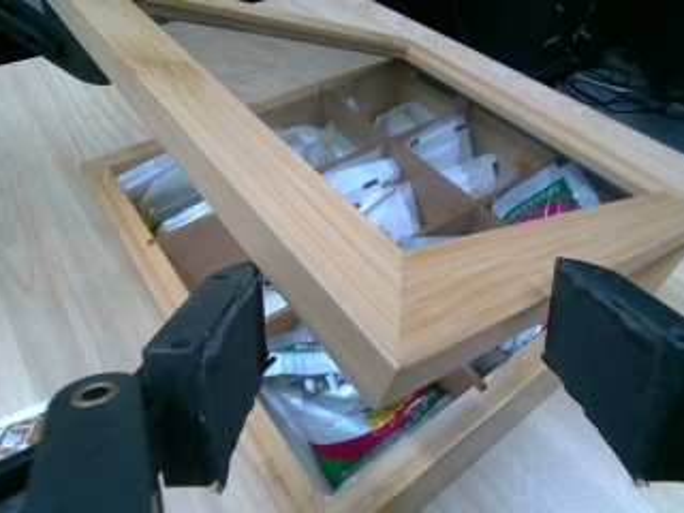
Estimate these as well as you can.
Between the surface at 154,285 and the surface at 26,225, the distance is 19.3 cm.
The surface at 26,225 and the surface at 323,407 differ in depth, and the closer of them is the surface at 323,407.
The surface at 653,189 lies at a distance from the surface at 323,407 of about 20.0 cm.
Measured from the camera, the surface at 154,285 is 19.9 cm away.
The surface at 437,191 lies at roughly 25.1 cm from the camera.
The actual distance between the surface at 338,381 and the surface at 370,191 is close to 11.4 cm.
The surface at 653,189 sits 23.1 cm from the camera.
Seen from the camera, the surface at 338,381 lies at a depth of 17.9 cm.
